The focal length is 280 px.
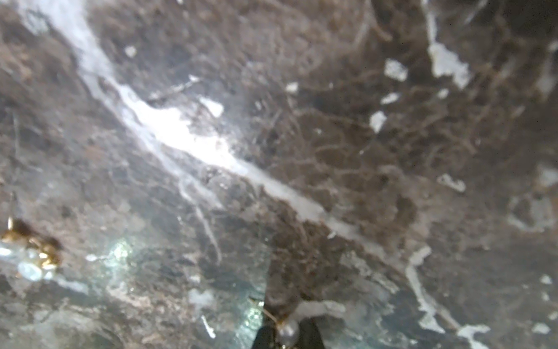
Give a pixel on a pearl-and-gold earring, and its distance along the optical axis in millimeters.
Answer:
(288, 331), 94 millimeters

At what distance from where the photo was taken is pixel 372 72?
6.1 cm

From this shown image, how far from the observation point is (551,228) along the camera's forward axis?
0.069 meters

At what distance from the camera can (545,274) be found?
2.92 inches

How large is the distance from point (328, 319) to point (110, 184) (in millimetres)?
77

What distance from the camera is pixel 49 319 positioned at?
0.358 ft

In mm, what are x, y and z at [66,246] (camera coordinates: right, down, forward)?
(-68, 22, 93)

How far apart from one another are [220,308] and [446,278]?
0.071 meters

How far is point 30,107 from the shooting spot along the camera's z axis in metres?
0.075

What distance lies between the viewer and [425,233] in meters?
0.074

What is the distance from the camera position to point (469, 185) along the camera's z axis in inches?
2.66

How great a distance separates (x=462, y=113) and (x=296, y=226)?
0.156 feet

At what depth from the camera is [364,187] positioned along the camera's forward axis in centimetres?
7.1

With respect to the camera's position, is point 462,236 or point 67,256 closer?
point 462,236

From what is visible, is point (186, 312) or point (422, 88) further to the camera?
point (186, 312)

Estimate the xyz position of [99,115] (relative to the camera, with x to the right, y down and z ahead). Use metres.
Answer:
(-0.045, -0.014, 0.073)

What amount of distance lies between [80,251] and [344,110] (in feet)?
0.301
